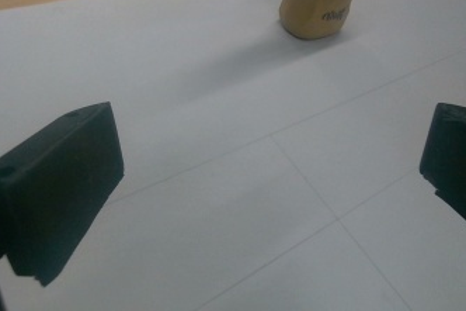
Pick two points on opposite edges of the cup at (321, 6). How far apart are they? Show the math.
Actual span: about 8.2 cm
Edges: (280, 6), (350, 6)
Span in pixels = 350 - 280 = 70 px
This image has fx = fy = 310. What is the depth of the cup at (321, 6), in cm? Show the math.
Depth = focal length * actual span / span in pixels = 310 * 8.2 / 70 = 36.3 cm
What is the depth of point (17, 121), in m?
0.254
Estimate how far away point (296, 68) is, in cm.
34.1
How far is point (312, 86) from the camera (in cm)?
32.5
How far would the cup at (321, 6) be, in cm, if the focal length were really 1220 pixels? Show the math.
Depth = focal length * actual span / span in pixels = 1220 * 8.2 / 70 = 142.9 cm
